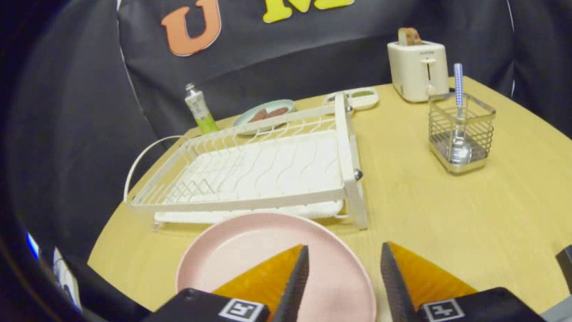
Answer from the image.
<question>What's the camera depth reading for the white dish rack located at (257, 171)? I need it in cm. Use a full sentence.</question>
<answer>In this image, the depth of the white dish rack located at (257, 171) is roughly 41.9 cm.</answer>
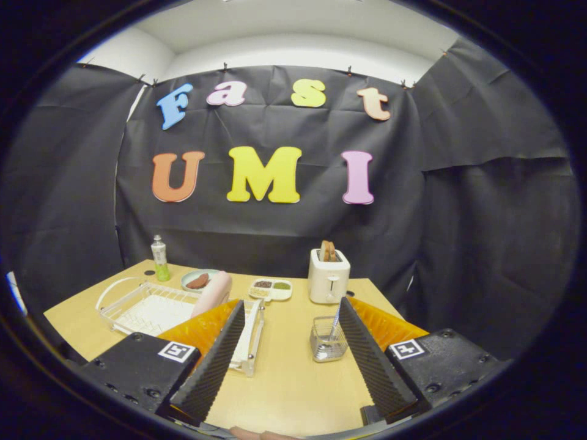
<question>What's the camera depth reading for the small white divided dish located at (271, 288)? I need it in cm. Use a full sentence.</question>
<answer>In this image, the depth of the small white divided dish located at (271, 288) is roughly 68.3 cm.</answer>
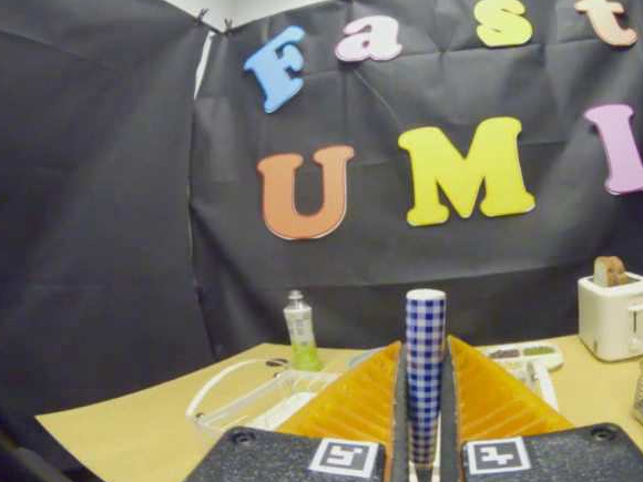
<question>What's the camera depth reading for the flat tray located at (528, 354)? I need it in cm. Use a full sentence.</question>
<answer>In this image, the depth of the flat tray located at (528, 354) is roughly 61.3 cm.</answer>
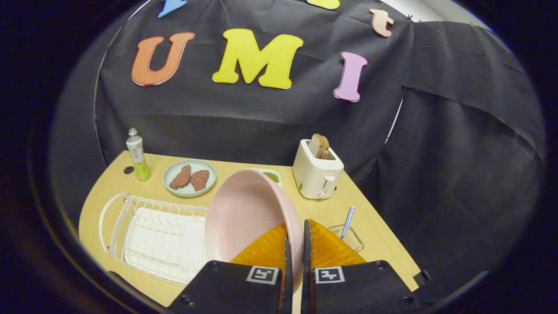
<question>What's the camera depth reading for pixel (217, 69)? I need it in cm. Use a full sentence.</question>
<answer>In this image, the depth of pixel (217, 69) is roughly 57.3 cm.</answer>
